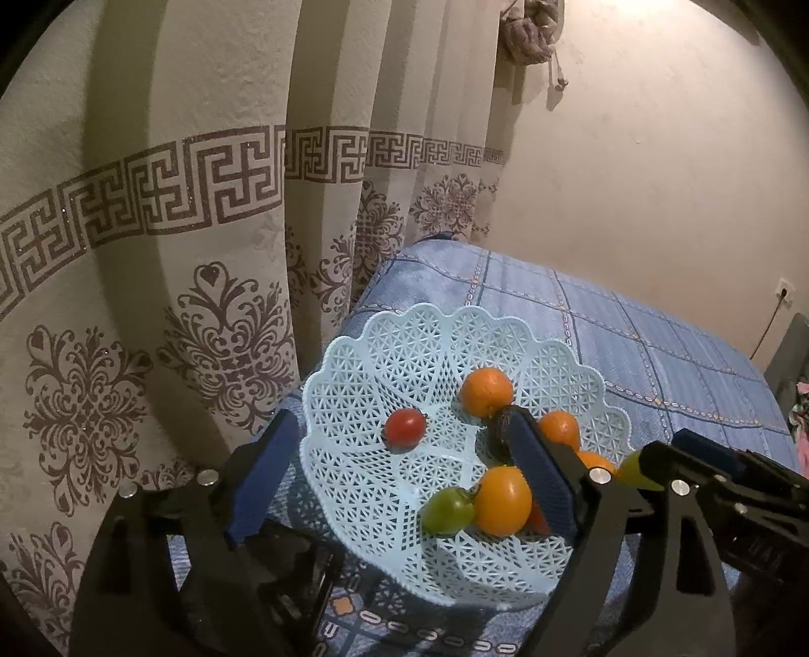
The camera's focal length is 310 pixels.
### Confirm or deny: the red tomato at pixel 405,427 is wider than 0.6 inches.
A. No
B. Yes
B.

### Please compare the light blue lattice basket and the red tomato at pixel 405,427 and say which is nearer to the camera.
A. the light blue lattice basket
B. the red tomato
B.

